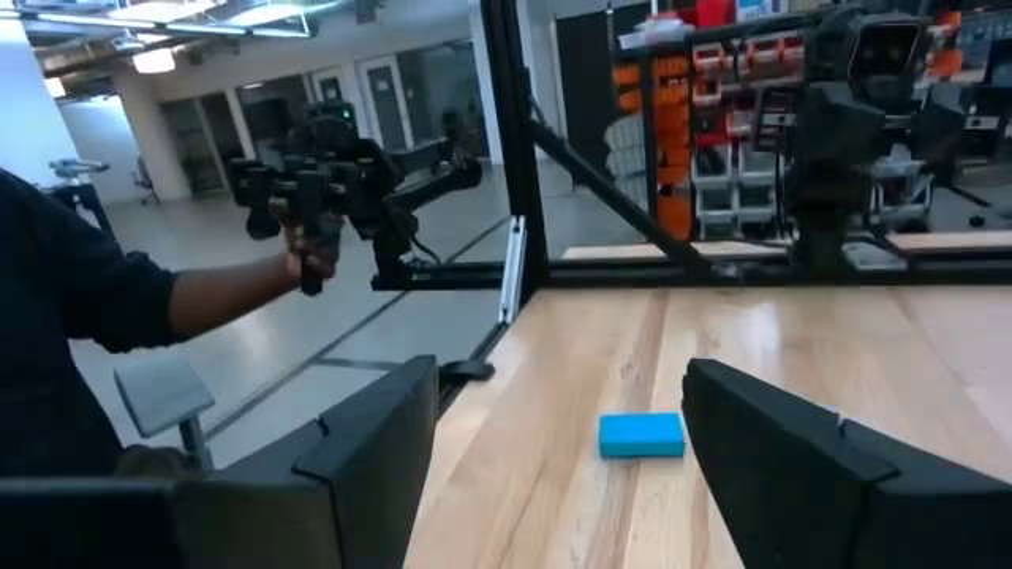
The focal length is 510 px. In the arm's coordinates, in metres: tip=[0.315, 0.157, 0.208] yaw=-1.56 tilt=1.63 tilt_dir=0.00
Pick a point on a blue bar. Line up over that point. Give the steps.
Blue bar: at (642, 435)
Spot straight below the gripper: below the image
Offset right in the image ≈ 0.060 m
Offset up in the image ≈ 0.232 m
Image right, in the arm's axes = (cos(yaw), sin(yaw)) = (cos(-1.56), sin(-1.56)) = (0.011, -1.000)
Image up, in the arm's axes = (-sin(yaw), cos(yaw)) = (1.000, 0.011)
Move = offset right * image right + offset up * image up = 0.060 * (0.011, -1.000) + 0.232 * (1.000, 0.011) = (0.233, -0.057) m
Goal = tip + move = (0.315, 0.157) + (0.233, -0.057) = (0.548, 0.100) m
Distance to move = sqrt(0.233^2 + (-0.057)^2) = 0.240 m
Already lined up (within 0.02 m)? 0.240 >= 0.02, so no
